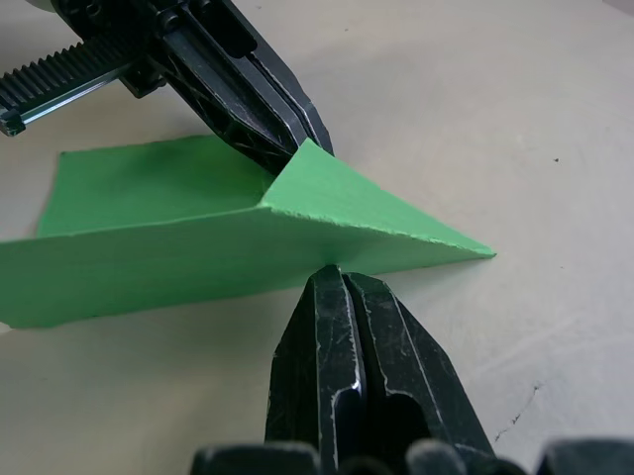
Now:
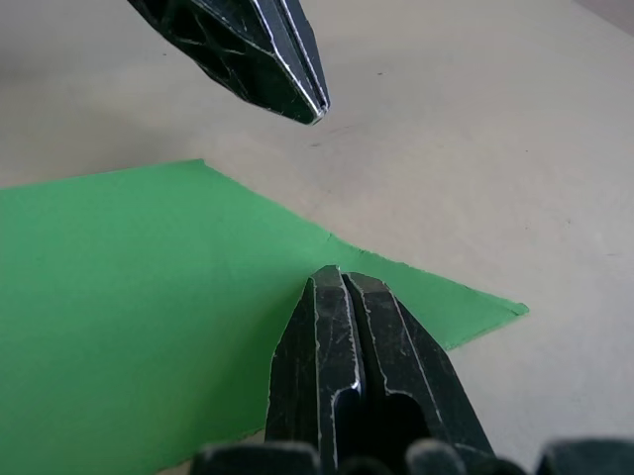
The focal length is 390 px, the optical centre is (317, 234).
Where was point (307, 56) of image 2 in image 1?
moved
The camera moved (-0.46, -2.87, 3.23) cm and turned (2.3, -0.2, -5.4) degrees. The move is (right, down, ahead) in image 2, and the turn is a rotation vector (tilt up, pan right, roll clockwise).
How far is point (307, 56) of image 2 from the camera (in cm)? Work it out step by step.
Same point in image 1: it moved, so can't triangulate
Estimated depth ≈ 9.7 cm
